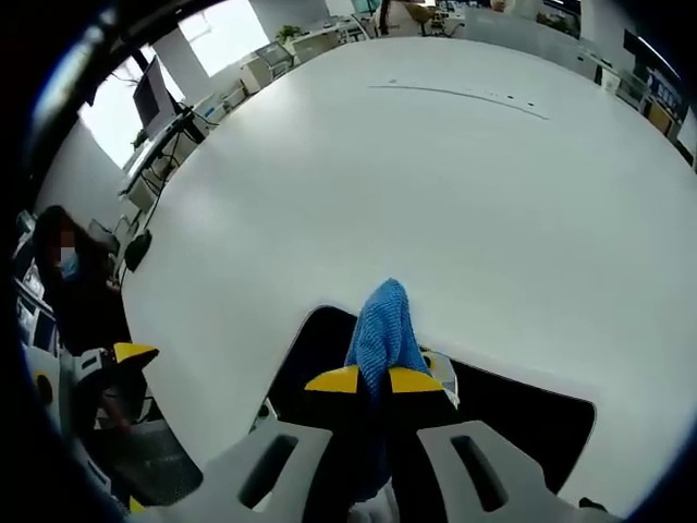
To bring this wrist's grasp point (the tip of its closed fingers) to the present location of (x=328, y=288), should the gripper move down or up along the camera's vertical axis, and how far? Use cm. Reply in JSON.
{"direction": "up", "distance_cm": 3.8}

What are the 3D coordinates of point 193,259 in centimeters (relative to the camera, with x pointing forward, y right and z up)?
(23.2, -20.8, 0.6)

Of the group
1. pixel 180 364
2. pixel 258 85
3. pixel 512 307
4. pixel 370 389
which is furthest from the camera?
pixel 258 85

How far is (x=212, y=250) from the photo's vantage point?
8.90 inches

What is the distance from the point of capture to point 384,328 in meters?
0.106

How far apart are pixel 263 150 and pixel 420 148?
233 millimetres

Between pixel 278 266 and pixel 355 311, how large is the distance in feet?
0.270

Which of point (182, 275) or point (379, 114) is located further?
point (379, 114)

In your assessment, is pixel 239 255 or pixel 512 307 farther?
pixel 239 255

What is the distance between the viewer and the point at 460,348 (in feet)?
0.414

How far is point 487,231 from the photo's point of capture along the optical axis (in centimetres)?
15.6

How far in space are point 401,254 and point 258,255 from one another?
131 millimetres

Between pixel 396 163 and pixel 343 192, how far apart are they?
61mm

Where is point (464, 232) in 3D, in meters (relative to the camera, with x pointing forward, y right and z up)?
(0.161, 0.080, 0.024)

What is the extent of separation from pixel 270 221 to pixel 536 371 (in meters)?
0.259

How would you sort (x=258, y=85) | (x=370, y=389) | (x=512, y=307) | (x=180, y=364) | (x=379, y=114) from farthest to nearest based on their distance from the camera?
(x=258, y=85) > (x=379, y=114) > (x=180, y=364) > (x=512, y=307) > (x=370, y=389)

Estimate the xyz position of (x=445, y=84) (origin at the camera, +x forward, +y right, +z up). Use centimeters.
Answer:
(28.2, 14.8, 30.9)

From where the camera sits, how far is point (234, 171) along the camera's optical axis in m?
0.295

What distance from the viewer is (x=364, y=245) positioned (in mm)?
177

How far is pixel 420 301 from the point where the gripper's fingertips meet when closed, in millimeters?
47

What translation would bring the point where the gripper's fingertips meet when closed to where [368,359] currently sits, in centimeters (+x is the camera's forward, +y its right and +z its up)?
(-3.1, -0.7, 1.3)

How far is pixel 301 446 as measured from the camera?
1.93 inches

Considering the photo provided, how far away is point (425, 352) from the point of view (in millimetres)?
126

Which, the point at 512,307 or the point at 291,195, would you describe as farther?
the point at 291,195

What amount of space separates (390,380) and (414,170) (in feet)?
0.599

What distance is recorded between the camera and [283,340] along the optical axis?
6.23 inches

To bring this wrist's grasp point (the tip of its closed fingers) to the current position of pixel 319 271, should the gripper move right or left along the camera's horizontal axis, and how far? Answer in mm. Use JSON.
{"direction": "left", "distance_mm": 42}
